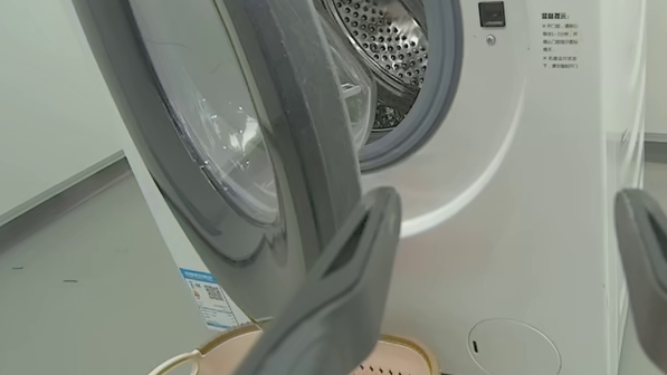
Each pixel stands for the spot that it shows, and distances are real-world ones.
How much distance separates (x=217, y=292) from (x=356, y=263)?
0.758m

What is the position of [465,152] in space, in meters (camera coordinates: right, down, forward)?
(0.125, -0.035, 0.523)

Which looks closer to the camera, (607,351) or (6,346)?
(607,351)

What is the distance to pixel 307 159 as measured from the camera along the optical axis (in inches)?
11.58

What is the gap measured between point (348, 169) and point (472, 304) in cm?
34.6

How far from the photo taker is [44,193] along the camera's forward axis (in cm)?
136.9

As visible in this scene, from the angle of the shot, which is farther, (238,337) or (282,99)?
(238,337)

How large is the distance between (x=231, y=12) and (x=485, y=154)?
30.6cm

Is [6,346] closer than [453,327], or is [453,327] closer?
[453,327]

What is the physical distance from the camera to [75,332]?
40.90 inches

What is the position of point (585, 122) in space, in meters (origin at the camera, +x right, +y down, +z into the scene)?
(0.207, -0.056, 0.426)

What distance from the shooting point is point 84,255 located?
1.295 meters

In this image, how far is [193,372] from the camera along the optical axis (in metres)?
0.659

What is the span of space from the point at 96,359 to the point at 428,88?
2.359ft

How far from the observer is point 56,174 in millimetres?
1381

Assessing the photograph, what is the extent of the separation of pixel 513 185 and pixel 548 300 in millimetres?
139

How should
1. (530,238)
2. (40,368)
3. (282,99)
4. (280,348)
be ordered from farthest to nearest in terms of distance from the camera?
1. (40,368)
2. (530,238)
3. (282,99)
4. (280,348)

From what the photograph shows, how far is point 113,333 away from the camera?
1.001 metres

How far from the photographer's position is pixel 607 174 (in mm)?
443

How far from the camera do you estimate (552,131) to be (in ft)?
1.464

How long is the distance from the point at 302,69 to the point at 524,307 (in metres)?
0.395

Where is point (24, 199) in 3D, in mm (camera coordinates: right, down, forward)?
(-623, 26, 1331)

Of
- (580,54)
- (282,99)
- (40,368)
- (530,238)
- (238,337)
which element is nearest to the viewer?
(282,99)
